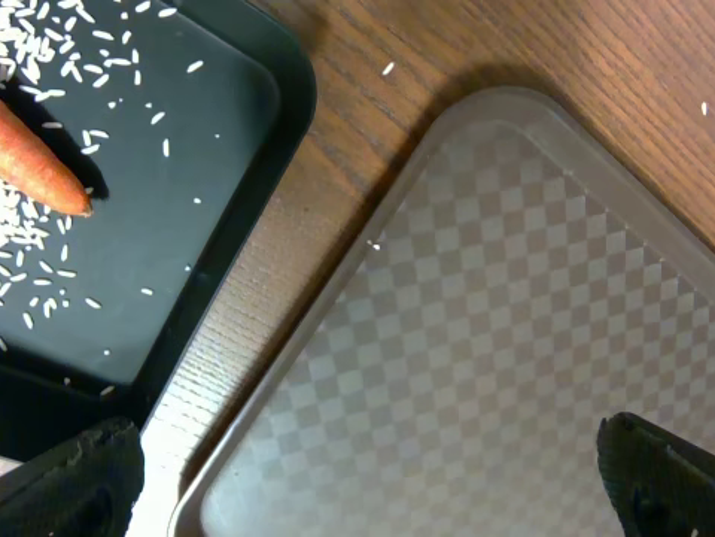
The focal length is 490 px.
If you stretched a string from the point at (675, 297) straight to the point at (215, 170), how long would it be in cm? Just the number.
27.7

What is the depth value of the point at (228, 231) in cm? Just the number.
21.6

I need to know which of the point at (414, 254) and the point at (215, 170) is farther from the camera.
point at (414, 254)

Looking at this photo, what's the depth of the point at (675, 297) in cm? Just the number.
29.2

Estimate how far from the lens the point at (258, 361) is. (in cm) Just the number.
24.1

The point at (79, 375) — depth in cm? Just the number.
21.9

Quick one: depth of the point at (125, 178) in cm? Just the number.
20.2

